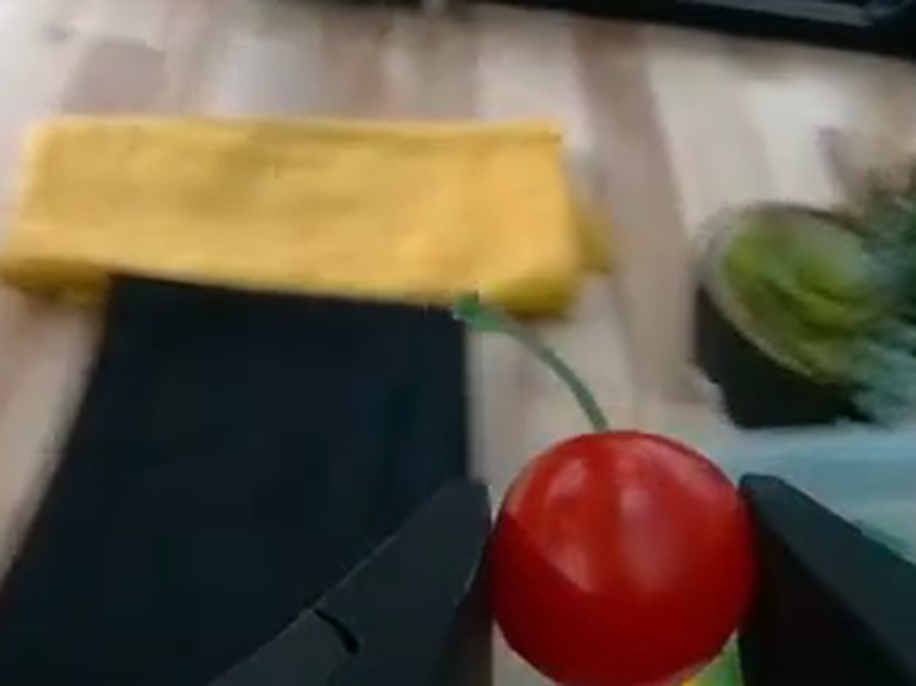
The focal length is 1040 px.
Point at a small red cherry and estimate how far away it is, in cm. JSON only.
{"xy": [617, 563], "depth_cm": 8.9}
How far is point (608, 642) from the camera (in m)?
0.089
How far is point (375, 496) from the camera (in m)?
0.345
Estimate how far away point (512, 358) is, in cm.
41.8
